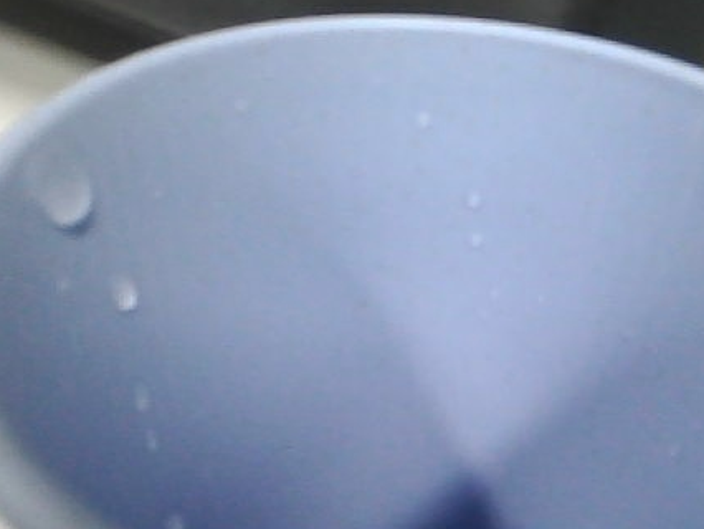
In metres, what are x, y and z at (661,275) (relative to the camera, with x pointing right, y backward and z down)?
(0.037, -0.094, 0.001)

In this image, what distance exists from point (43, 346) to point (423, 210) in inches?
2.04

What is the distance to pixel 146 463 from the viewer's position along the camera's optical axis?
0.098 metres

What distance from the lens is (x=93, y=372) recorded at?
88 mm

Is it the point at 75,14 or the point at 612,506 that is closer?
the point at 612,506

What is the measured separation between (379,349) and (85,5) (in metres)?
0.232

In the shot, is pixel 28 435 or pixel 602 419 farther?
pixel 602 419

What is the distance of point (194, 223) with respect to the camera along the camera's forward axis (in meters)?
0.099

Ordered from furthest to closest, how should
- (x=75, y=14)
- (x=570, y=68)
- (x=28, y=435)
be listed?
1. (x=75, y=14)
2. (x=570, y=68)
3. (x=28, y=435)

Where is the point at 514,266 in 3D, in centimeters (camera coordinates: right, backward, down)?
(2.2, -11.0, 0.0)

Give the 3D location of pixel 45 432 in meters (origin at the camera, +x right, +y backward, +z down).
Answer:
(-0.028, -0.078, 0.015)

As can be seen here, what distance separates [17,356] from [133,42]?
0.822 ft

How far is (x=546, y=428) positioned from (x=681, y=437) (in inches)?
1.02

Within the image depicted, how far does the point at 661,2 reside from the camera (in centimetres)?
23.8

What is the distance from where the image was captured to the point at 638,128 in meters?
0.093

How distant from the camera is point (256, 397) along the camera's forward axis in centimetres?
11.3

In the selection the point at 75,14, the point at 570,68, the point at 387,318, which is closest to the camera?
the point at 570,68

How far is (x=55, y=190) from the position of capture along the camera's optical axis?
8.1 cm

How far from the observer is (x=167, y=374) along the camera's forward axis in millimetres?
101

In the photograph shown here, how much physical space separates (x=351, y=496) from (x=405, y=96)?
0.064 metres

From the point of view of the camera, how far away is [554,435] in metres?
0.115

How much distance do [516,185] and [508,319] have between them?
0.020 metres

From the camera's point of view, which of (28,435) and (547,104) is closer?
(28,435)
